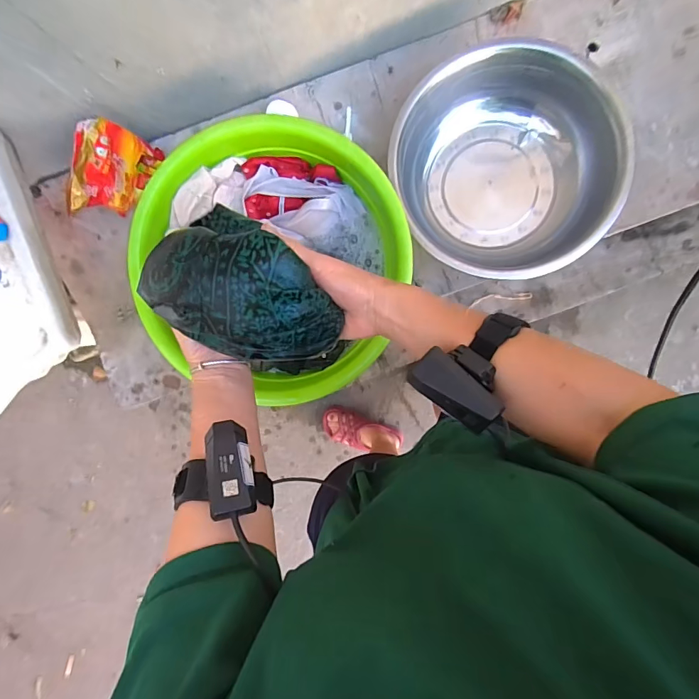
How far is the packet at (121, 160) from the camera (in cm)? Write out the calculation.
Endpoints: (72, 157), (165, 157)
Real size ~ 15.3 cm
Size in pixels = 165 - 72 = 93 px
Focal length ~ 410 px
Depth = focal length * real size / size in pixels = 410 * 15.3 / 93 = 67.5 cm
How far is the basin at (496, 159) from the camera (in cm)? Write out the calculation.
Endpoints: (387, 159), (634, 159)
Real size ~ 41.4 cm
Size in pixels = 634 - 387 = 247 px
Depth = focal length * real size / size in pixels = 410 * 41.4 / 247 = 68.7 cm
